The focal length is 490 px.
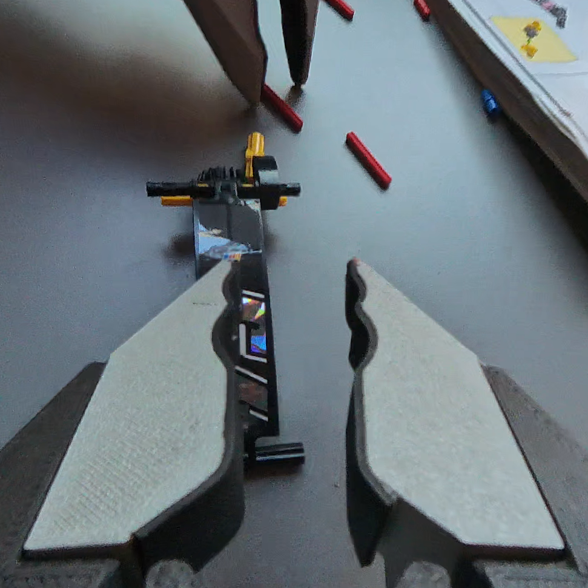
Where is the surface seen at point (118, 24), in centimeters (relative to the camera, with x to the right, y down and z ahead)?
(-8.6, -13.1, 24.6)

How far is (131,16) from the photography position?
25.0 centimetres

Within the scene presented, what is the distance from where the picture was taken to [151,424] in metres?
0.080

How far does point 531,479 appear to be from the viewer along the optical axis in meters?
0.071

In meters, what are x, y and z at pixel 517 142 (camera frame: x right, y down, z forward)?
(0.109, -0.073, 0.241)

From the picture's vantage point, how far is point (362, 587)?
0.482ft

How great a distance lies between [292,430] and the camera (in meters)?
0.167

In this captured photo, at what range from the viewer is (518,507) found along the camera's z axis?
6.7cm

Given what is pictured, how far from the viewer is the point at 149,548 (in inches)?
2.46

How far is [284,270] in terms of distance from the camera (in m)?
0.195

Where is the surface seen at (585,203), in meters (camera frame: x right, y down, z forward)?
(0.134, -0.041, 0.227)

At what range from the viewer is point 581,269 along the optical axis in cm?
21.0
